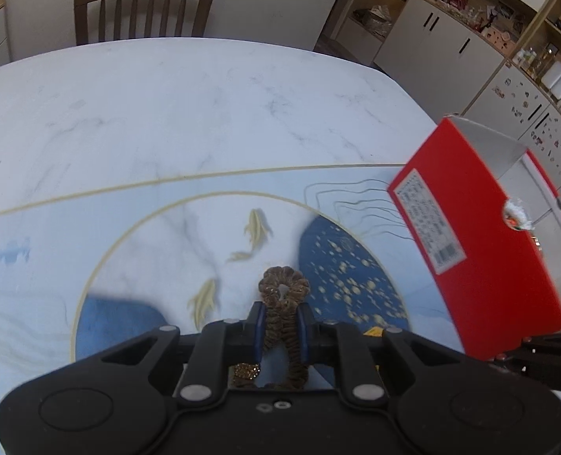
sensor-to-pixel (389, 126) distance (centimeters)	39.0
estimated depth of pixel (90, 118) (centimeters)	23.4
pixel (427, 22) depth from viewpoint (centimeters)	163.7
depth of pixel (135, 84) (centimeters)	27.8
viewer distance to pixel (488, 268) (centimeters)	19.7
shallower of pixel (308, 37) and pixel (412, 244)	pixel (412, 244)
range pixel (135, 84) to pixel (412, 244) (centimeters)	34.7
